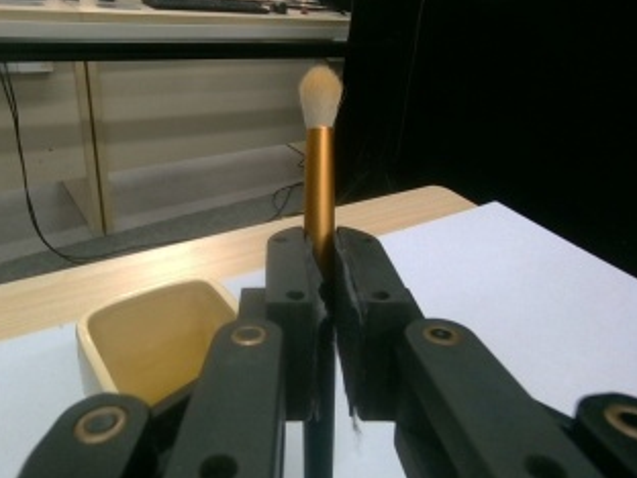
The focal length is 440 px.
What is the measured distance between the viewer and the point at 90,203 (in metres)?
1.45

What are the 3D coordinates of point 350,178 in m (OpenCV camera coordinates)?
(0.110, -0.219, 1.625)

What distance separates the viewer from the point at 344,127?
1485 millimetres

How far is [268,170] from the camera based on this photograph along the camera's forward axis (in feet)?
6.63

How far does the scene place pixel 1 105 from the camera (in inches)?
43.09

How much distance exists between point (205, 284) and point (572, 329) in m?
0.38

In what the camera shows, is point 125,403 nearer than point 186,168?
Yes

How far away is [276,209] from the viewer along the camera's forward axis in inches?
74.96

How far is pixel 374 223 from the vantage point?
0.61 m

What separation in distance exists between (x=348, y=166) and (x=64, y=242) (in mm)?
1023

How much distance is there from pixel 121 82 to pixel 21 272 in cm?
67.0

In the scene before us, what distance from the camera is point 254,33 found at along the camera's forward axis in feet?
4.69

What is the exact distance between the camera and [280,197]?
1996 millimetres

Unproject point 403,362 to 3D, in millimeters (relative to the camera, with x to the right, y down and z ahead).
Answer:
(14, 20, 74)

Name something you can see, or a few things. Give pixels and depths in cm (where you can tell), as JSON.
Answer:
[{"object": "cup", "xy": [152, 333], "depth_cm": 25.4}, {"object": "brush", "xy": [317, 166]}]

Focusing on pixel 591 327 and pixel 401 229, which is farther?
pixel 401 229

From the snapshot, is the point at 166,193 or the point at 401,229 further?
the point at 166,193

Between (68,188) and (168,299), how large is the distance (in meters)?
1.59
